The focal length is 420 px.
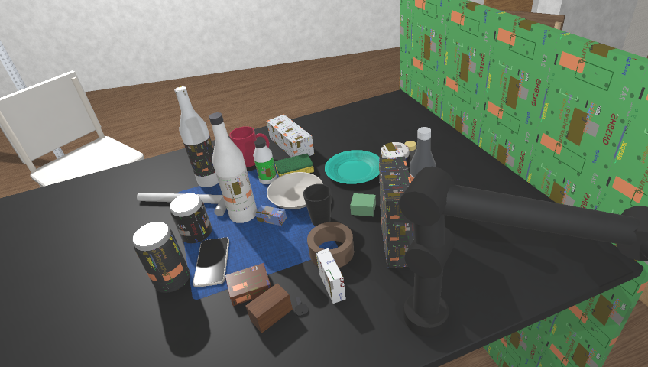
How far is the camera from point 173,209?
3.388 feet

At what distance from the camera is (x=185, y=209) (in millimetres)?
1026

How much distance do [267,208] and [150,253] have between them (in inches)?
12.92

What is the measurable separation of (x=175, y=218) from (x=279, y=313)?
367 mm

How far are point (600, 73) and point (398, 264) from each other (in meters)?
0.568

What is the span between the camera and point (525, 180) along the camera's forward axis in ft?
3.770

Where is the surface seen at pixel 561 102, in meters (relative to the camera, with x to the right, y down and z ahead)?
(0.538, -0.183, 0.962)

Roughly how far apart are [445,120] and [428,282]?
82.6 cm

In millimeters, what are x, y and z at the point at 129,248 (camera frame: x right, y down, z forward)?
(-502, 169, 1094)

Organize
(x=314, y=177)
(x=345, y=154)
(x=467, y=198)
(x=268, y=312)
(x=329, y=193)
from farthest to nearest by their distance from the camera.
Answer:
(x=345, y=154) → (x=314, y=177) → (x=329, y=193) → (x=268, y=312) → (x=467, y=198)

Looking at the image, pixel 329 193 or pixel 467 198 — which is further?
pixel 329 193

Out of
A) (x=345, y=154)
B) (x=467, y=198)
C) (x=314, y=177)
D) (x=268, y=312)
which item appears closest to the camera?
(x=467, y=198)

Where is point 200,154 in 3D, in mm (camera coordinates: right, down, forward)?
(-352, -82, 1209)

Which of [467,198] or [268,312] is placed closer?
[467,198]

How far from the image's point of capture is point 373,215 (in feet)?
3.599

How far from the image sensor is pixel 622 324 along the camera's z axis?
997 mm

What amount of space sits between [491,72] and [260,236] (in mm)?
758

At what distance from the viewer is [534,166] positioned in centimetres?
110.2

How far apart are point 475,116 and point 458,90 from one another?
0.347 ft

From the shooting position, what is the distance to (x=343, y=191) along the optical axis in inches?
46.97

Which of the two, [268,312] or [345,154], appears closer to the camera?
[268,312]

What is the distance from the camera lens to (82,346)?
0.872 meters

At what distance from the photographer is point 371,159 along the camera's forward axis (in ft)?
4.217
